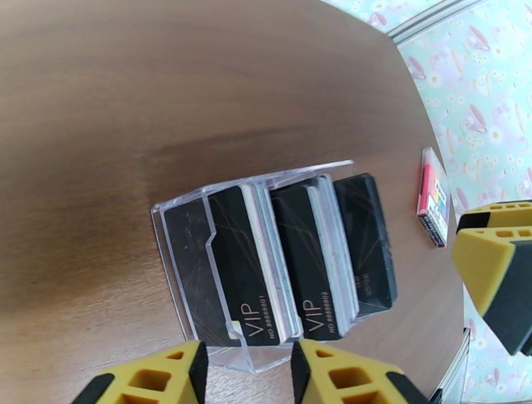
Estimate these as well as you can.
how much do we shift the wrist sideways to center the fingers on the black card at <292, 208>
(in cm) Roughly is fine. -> Right by 2 centimetres.
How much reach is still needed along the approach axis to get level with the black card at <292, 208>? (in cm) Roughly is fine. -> Roughly 7 centimetres.
